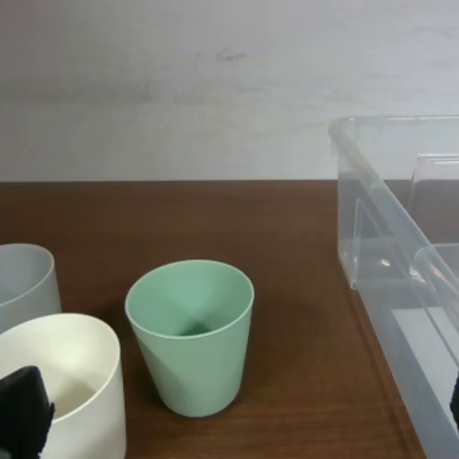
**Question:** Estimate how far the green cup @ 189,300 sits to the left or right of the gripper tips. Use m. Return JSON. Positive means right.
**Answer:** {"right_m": -0.047}

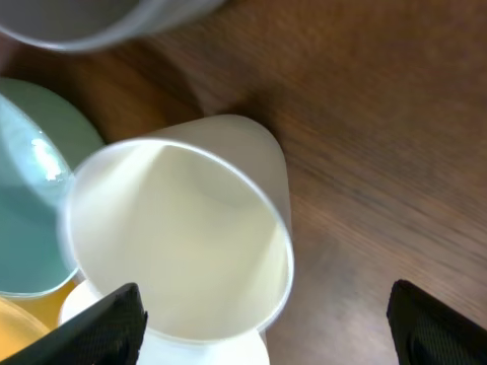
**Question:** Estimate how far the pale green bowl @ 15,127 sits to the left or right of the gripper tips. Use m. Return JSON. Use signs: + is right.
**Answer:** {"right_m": -0.145}

